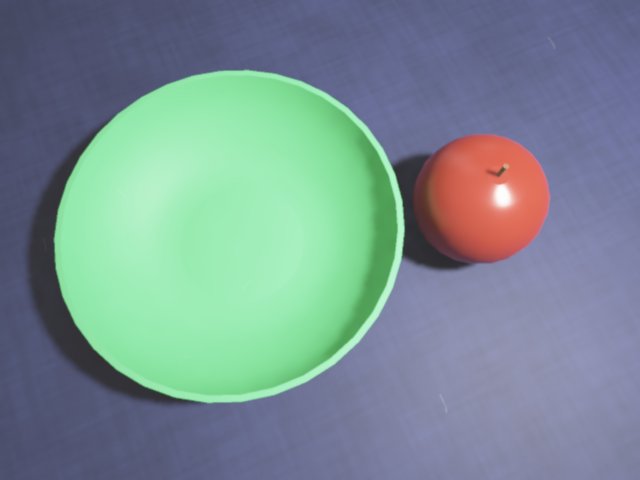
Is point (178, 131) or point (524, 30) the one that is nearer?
point (178, 131)

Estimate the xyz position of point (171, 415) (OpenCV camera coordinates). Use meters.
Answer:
(-0.081, 0.096, 0.270)

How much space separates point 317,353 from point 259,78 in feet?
0.511

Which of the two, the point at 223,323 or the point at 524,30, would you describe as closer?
the point at 223,323

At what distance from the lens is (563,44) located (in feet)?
1.107

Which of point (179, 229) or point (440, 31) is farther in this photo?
point (440, 31)

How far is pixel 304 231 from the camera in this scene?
0.969 feet

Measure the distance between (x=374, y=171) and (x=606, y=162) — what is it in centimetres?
15.6

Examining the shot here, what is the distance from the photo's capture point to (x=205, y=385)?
0.791ft

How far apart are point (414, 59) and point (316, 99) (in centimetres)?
9.7

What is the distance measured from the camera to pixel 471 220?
241 mm

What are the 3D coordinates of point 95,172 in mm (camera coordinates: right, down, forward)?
(-124, -37, 273)

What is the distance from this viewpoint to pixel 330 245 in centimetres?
29.0

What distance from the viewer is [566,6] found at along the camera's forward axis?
0.346 metres

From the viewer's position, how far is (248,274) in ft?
0.945

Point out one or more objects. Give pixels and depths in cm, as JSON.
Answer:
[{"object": "bowl", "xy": [229, 236], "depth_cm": 29.5}]

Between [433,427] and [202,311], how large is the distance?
0.143 metres

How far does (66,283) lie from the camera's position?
24.6 cm
